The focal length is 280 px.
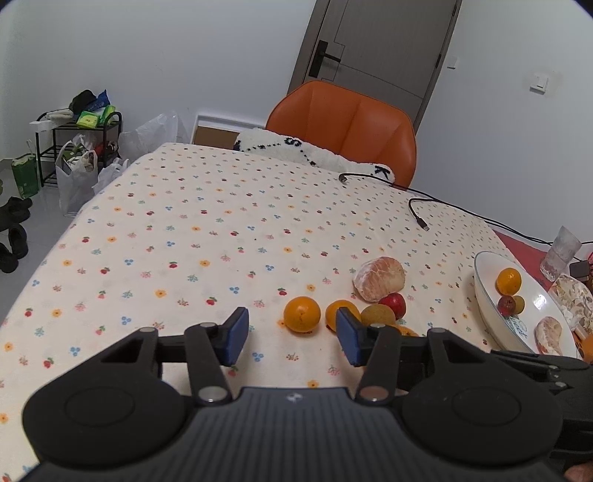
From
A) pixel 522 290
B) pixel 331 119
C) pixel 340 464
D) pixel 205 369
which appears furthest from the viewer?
pixel 331 119

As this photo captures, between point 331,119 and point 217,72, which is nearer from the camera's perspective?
point 331,119

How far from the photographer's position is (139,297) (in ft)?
0.559

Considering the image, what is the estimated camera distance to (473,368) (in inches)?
2.40

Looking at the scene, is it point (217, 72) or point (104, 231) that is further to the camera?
point (217, 72)

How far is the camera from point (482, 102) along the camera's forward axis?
1.034 m

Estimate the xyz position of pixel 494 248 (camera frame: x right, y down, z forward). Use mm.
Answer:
(411, 0, 460)

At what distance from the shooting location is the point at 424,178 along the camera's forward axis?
4.956ft

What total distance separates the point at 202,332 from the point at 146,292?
10.3 centimetres

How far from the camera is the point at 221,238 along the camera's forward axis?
0.818 feet

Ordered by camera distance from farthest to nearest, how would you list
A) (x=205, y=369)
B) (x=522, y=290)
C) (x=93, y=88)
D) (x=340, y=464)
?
(x=93, y=88)
(x=522, y=290)
(x=205, y=369)
(x=340, y=464)

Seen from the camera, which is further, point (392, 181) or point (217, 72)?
point (217, 72)

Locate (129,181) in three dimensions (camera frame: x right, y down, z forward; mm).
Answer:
(-198, -80, 283)

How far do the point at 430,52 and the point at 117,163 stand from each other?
6.531 ft

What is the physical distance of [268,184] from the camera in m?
0.371

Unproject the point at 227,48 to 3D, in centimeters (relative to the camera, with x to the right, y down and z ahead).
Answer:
(-38.0, -112.9, 123.1)

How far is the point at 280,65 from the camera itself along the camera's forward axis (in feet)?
4.374

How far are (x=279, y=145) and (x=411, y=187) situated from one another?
3.891ft

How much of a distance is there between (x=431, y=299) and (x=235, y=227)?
215 mm

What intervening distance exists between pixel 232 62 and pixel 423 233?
1477 mm

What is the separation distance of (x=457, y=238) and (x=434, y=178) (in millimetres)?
1197

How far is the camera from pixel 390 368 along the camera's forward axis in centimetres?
7.3

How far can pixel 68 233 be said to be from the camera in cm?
18.9
